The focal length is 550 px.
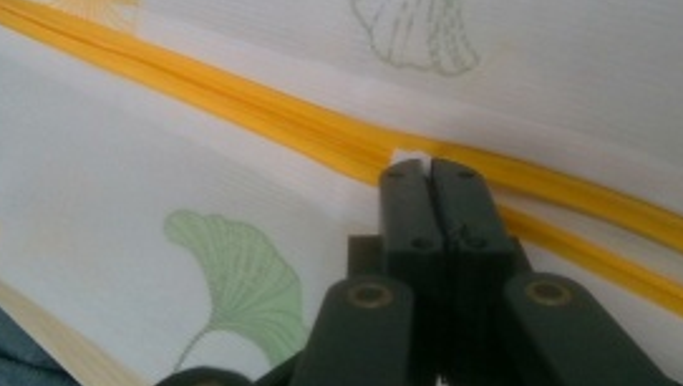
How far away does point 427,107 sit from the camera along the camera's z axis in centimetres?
11.0

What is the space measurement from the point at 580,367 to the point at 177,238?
0.134 metres

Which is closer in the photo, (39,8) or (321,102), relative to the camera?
(321,102)

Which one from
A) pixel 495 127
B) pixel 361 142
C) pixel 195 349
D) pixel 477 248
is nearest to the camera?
pixel 477 248

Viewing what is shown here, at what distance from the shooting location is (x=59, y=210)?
7.55 inches

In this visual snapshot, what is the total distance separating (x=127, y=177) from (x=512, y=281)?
5.55 inches

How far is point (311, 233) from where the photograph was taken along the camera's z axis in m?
0.133

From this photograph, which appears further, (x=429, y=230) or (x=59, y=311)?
(x=59, y=311)

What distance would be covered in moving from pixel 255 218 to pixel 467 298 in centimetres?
8.9

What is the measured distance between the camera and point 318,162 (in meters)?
0.132

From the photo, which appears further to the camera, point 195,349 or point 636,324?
point 195,349

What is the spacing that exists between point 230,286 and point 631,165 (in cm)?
10.8

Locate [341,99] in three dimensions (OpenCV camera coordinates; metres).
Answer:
(0.000, -0.022, 0.128)

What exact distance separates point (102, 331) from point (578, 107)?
157 millimetres

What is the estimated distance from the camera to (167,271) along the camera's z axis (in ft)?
0.551

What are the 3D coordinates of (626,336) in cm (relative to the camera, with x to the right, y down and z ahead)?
(3.1, 1.5, 5.8)

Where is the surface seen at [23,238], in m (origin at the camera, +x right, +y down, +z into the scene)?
(-0.111, 0.016, 0.200)

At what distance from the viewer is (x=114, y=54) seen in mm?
183

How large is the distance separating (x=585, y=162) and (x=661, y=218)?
15mm

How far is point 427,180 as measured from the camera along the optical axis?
0.316ft

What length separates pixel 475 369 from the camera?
7.7 cm

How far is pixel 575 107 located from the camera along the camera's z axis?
3.58 inches

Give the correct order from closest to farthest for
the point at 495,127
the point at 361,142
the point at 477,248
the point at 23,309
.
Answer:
the point at 477,248 < the point at 495,127 < the point at 361,142 < the point at 23,309
